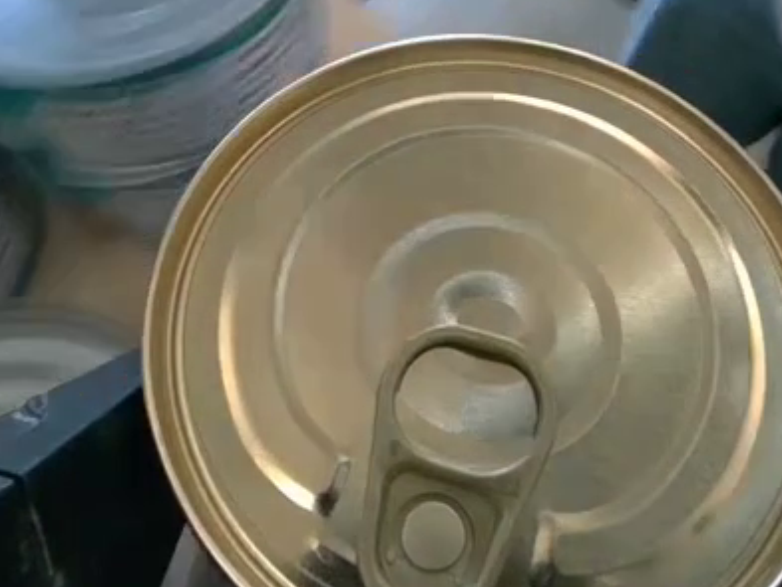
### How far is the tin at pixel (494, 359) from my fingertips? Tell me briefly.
Roughly 31 mm.

